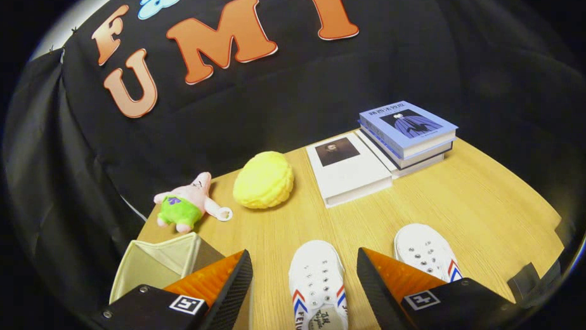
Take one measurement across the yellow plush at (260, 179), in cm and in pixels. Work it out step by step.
Real size ≈ 13.1 cm
Opposite edges: (236, 179), (293, 179)
Size in the image = 293 − 236 = 57 px
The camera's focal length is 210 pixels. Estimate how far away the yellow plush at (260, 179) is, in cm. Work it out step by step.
Distance from the camera = focal length × real size ÷ size in the image = 210 × 13.1 ÷ 57 = 48.3 cm
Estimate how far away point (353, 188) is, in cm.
41.8
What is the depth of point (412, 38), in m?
0.588
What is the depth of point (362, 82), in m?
0.718
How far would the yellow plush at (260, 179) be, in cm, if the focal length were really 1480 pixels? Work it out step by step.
Distance from the camera = focal length × real size ÷ size in the image = 1480 × 13.1 ÷ 57 = 340.1 cm
